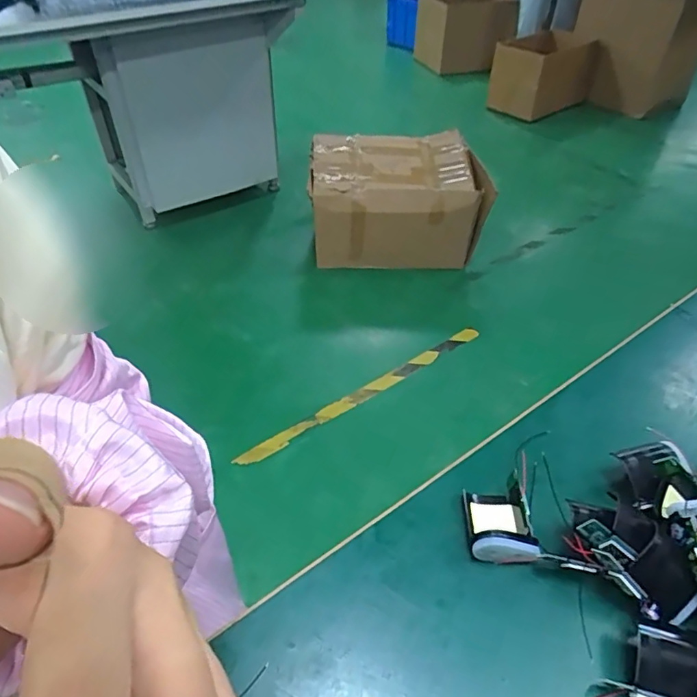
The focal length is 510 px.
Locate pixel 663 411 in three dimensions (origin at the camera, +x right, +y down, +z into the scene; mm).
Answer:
(219, 44, 355)

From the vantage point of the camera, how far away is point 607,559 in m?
0.254

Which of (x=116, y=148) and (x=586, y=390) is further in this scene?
(x=116, y=148)

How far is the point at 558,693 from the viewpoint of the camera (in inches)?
9.49

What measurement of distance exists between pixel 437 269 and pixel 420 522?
4.803 ft

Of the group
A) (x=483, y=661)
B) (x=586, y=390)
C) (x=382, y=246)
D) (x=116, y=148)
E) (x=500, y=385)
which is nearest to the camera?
(x=483, y=661)

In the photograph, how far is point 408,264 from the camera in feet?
5.480

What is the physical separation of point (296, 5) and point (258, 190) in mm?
722

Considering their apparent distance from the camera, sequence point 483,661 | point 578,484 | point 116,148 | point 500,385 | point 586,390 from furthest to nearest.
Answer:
point 116,148
point 500,385
point 586,390
point 578,484
point 483,661

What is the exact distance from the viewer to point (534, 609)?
0.875 feet

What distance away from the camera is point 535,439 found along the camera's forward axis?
0.336 meters

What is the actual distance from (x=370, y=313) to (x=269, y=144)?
2.921 ft

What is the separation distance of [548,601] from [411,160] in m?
1.641

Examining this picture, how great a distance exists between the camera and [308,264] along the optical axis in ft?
5.837

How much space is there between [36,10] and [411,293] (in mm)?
1241

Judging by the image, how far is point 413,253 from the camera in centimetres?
164.5

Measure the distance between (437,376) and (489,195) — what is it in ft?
2.074

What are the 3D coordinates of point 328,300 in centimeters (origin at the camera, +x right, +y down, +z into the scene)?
(-6.4, -15.0, 161.2)

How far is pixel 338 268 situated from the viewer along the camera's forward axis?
171.8 cm

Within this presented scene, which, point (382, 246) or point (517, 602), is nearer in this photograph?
point (517, 602)

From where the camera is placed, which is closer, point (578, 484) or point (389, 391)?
point (578, 484)

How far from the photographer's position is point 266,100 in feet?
6.294

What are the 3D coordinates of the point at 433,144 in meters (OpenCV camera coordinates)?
(0.302, -0.725, 1.817)
